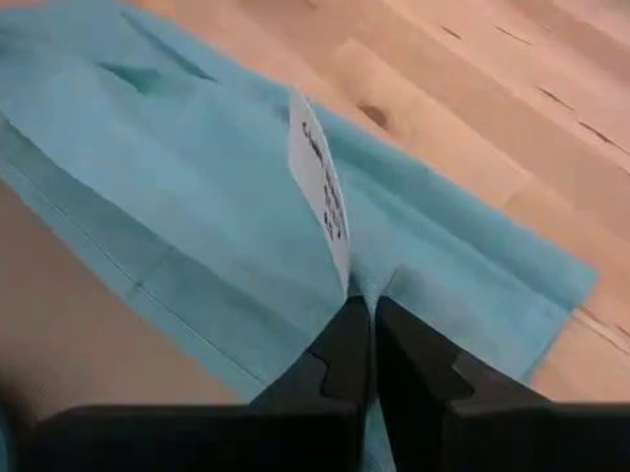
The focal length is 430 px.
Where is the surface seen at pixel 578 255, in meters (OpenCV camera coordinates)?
(0.159, 0.012, 0.251)

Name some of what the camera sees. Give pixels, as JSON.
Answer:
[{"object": "white label", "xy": [323, 197]}]

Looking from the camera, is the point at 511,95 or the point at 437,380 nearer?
the point at 437,380

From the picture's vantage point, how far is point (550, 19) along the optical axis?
0.323m

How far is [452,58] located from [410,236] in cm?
15.2

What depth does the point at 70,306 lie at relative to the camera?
11.12 inches

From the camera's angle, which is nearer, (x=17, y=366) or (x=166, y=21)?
(x=17, y=366)

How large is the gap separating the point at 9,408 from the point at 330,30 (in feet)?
1.147

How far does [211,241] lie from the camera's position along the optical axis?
0.270 metres

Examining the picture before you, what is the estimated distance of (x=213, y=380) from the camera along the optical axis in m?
0.251

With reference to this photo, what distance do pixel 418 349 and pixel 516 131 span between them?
26.3 cm

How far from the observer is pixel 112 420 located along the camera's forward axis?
3.4cm

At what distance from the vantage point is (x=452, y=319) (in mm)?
246

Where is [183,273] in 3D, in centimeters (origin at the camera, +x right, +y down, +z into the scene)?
(-8.5, 2.4, 27.6)

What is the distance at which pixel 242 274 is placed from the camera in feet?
0.872

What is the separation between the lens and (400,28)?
0.339m

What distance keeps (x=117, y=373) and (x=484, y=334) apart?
0.724 feet

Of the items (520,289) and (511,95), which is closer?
(520,289)
